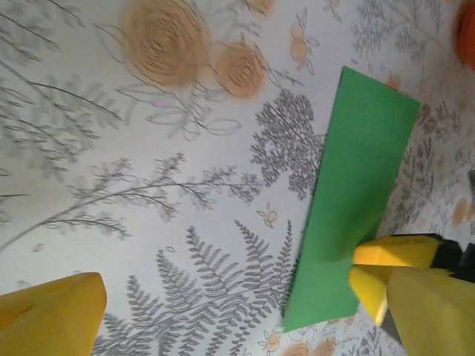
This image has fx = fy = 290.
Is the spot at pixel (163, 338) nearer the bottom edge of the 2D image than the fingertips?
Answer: Yes.
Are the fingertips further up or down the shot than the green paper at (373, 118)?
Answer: Down.
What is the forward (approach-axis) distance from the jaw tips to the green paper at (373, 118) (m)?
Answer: About 0.153 m.
